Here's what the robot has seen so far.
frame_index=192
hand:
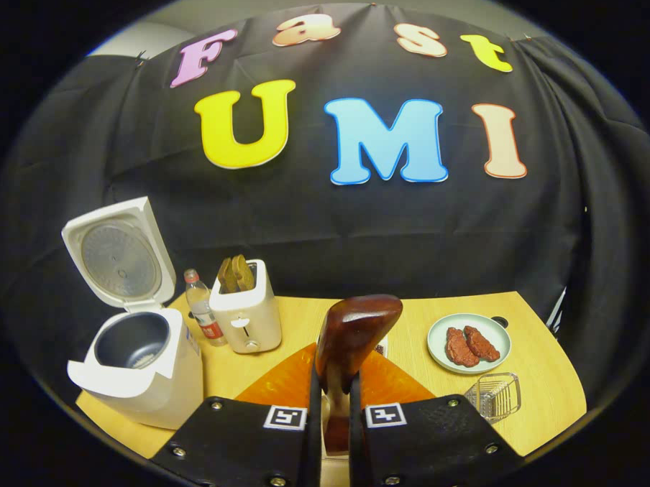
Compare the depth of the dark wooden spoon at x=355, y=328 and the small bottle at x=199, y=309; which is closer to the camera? The dark wooden spoon is closest.
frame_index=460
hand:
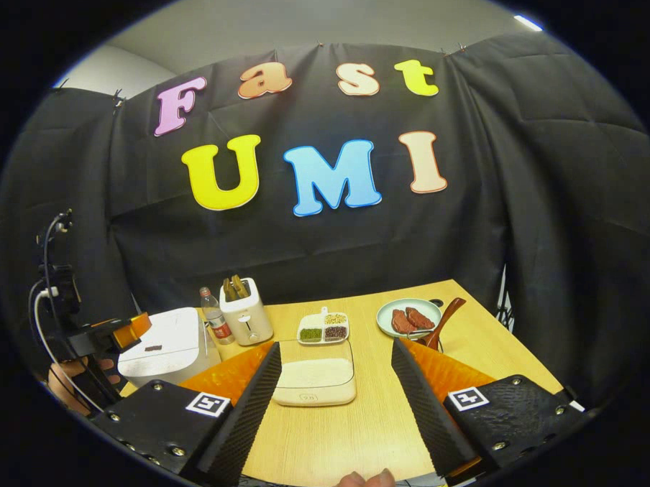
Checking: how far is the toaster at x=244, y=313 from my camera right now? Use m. It's roughly 0.587m from the lens.
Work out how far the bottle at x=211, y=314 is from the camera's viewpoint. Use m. 0.590m from the camera.
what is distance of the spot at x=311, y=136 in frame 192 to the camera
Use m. Approximately 0.584m.
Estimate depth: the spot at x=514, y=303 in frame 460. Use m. 0.734m.
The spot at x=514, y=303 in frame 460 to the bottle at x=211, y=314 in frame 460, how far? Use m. My estimate is 1.190m.
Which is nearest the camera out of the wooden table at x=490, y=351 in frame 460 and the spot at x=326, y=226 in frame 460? The wooden table at x=490, y=351 in frame 460 is closer.
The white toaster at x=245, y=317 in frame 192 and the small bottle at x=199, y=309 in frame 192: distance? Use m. Approximately 0.113m.
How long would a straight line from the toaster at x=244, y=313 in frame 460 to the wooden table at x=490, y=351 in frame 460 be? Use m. That's roughly 0.680m.
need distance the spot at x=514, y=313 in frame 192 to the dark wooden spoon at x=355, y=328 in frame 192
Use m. Approximately 0.668m.
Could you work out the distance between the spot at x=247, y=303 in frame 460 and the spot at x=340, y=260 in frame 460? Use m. The distance is about 0.441m.
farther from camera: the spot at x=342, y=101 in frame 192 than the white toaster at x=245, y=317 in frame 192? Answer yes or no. Yes
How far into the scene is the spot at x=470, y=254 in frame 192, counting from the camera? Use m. Somewhere near 0.641m.
